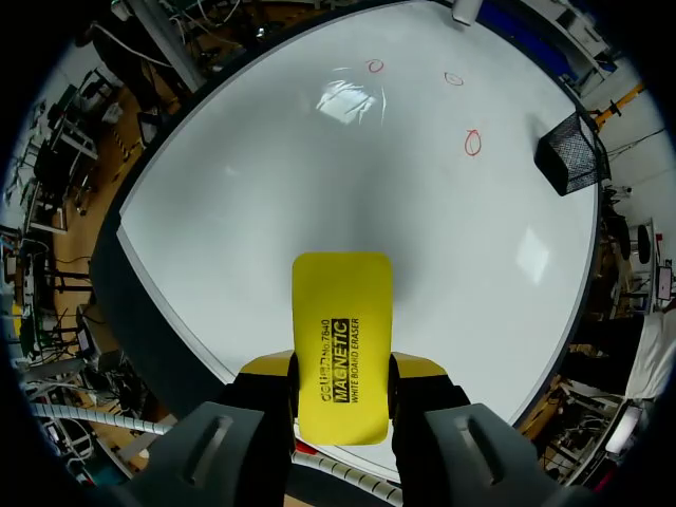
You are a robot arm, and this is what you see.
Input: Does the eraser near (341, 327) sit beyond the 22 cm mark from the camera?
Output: Nope.
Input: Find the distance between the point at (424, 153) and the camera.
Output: The distance from the camera to the point at (424, 153) is 19.1 cm.
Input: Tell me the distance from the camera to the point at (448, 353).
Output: The point at (448, 353) has a depth from the camera of 17.4 cm.
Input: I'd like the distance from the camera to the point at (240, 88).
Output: The point at (240, 88) has a depth from the camera of 20.0 cm.
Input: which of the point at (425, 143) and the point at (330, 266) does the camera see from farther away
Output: Between the point at (425, 143) and the point at (330, 266), the greater distance from the camera belongs to the point at (425, 143).
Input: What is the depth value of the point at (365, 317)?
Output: The camera sees the point at (365, 317) at a depth of 9.3 cm.
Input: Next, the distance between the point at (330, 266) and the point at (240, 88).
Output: The direct distance between the point at (330, 266) and the point at (240, 88) works out to 27.5 cm.
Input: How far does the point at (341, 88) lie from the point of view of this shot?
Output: The point at (341, 88) lies at roughly 19.9 cm from the camera.
